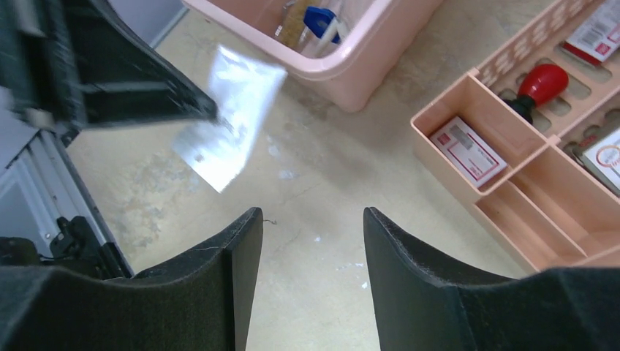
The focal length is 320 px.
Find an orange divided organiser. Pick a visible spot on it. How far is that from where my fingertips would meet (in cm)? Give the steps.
Where the fingertips would meet: pixel (312, 213), depth: about 15.0 cm
Orange divided organiser: pixel (564, 201), depth: about 27.2 cm
Forward = object depth - fingertip depth = 27.2 - 15.0 = 12.2 cm
Right of the fingertips: about 21.8 cm
Down from the fingertips: about 0.3 cm
Total distance = sqrt(forward^2 + right^2 + down^2) = sqrt(12.2^2 + 21.8^2 + 0.3^2) = 25.0 cm
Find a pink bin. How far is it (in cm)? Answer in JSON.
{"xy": [332, 77], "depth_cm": 24.0}
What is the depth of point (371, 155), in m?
0.362
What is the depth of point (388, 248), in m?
0.098
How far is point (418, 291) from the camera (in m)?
0.070
